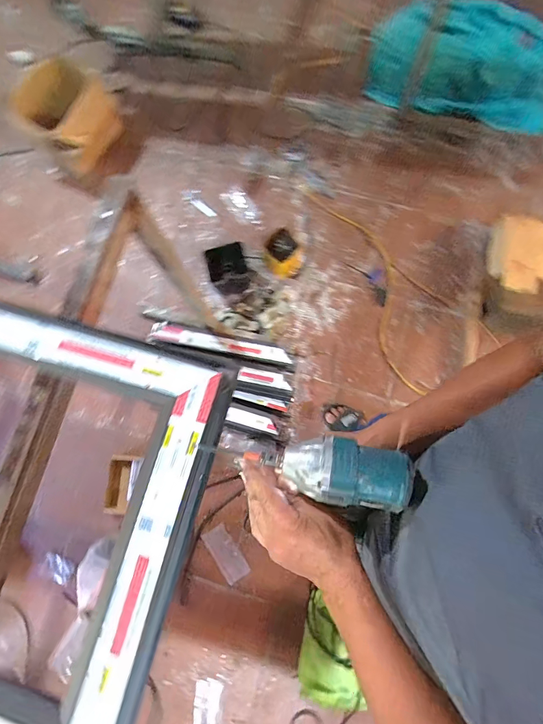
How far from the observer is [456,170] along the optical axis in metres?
1.768

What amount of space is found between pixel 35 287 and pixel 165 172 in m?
0.724

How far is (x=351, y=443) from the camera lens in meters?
0.368

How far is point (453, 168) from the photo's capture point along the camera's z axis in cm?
177.1

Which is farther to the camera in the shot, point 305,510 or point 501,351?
point 501,351

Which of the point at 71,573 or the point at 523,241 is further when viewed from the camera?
the point at 523,241

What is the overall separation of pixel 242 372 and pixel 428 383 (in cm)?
70.5

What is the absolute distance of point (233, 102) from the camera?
1700 mm

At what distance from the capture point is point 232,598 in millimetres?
1266

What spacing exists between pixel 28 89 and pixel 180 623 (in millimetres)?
1983

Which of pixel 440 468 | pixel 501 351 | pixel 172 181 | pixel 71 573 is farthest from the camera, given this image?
pixel 172 181

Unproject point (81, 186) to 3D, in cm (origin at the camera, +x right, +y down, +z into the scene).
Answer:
(-82.2, -75.8, 157.4)

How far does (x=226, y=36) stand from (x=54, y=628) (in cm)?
257.8

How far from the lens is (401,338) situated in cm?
143.8

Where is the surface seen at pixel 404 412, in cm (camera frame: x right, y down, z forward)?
(16.1, 6.1, 43.9)

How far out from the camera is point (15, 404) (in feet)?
4.788

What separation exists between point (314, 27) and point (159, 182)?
0.996 m

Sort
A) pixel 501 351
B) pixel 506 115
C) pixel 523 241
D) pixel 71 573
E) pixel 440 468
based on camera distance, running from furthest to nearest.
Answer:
1. pixel 506 115
2. pixel 523 241
3. pixel 71 573
4. pixel 501 351
5. pixel 440 468

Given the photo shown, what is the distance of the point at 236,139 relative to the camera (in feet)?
5.629

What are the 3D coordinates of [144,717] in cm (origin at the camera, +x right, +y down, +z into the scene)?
(-41.3, 116.4, 119.2)

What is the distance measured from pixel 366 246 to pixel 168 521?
1344mm

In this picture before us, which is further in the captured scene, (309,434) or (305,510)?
(309,434)

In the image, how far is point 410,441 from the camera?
0.429m
